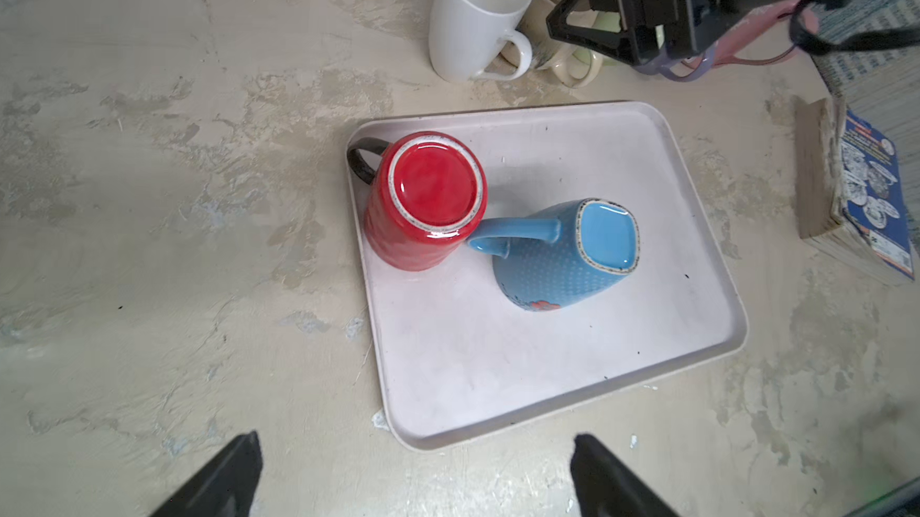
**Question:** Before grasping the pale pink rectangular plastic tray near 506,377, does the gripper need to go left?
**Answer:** No

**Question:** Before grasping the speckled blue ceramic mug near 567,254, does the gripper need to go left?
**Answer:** No

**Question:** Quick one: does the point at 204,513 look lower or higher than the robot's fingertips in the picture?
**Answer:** Lower

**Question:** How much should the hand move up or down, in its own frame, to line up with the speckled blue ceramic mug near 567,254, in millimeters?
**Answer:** 42 millimetres down

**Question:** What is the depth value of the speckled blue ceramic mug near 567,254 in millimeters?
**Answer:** 244 millimetres

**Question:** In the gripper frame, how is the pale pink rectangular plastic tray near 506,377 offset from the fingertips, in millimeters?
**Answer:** 74 millimetres to the right, 159 millimetres down, 148 millimetres forward

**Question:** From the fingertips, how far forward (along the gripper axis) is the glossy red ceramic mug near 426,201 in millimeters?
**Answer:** 150 millimetres

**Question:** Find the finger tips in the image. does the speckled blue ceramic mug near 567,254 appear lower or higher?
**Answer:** Higher

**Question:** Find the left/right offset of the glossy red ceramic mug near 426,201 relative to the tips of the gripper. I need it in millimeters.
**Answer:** 5 millimetres to the right

